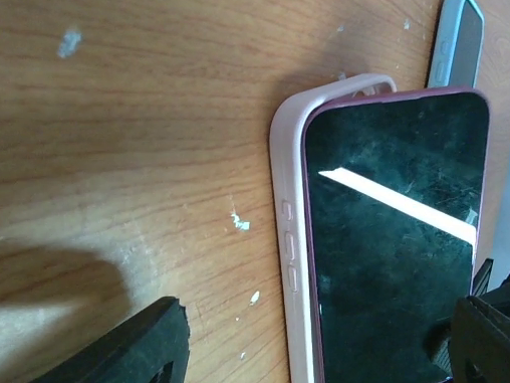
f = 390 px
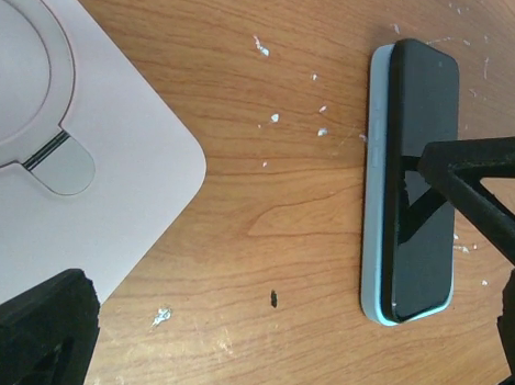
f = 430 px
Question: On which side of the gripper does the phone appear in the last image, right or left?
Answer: right

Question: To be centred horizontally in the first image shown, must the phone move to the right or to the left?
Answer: left

